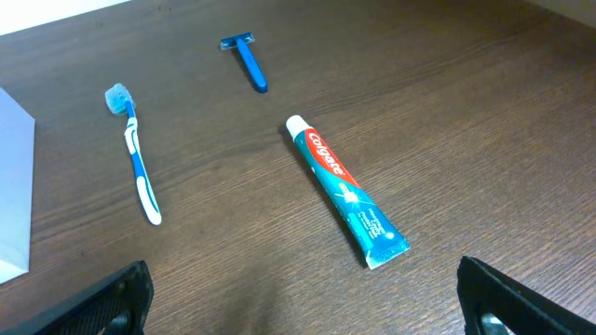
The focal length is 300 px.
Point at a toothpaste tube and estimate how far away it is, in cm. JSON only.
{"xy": [382, 241], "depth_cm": 20.9}
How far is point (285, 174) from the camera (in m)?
0.260
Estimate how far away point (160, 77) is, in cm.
35.9
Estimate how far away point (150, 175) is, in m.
0.268
